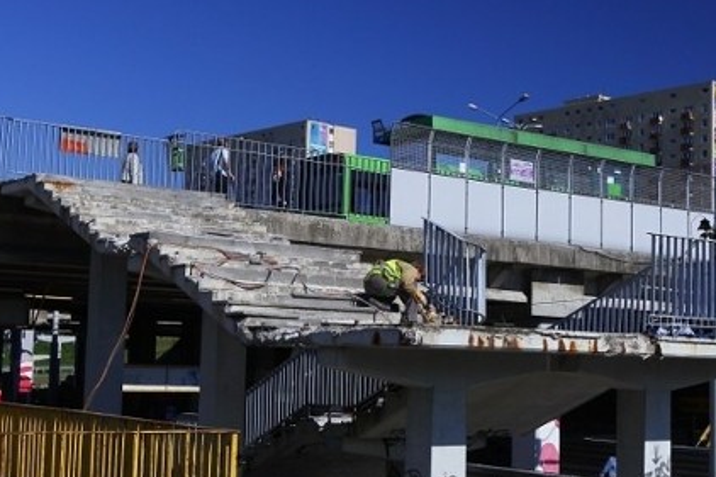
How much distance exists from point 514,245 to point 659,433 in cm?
881

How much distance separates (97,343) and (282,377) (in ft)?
14.0

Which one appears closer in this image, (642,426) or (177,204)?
(642,426)

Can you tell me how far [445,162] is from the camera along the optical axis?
2447 centimetres

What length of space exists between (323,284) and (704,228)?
6308 mm

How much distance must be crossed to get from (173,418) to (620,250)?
17094 millimetres

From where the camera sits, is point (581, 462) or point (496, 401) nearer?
point (496, 401)

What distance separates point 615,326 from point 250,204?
9746 millimetres

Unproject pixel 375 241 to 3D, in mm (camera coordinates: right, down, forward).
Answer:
(338, 65, 22025)

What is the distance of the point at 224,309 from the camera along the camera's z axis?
15.3m

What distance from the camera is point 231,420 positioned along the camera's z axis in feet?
57.5

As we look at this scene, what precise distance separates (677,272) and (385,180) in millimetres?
9653

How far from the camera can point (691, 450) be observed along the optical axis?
963 inches

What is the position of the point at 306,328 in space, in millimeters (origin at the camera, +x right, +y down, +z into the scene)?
(-598, 1042, 13511)

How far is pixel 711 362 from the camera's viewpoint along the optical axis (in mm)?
16285

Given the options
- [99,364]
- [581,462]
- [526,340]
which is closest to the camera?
[526,340]

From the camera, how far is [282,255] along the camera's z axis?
18958 millimetres

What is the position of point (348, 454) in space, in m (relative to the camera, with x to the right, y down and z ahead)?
(-0.14, 3.19, 17.21)

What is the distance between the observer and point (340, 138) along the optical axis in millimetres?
47670

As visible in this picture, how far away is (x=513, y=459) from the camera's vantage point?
26445mm

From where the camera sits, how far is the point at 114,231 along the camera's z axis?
61.8ft

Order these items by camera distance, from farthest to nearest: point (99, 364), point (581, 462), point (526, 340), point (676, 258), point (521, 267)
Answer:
point (581, 462) > point (521, 267) > point (99, 364) > point (676, 258) > point (526, 340)

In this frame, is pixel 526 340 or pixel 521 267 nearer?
pixel 526 340
